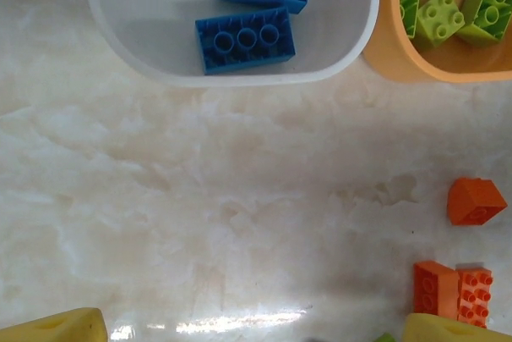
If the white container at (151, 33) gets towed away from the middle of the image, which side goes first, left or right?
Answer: Left
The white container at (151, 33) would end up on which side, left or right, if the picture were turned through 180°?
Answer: Right
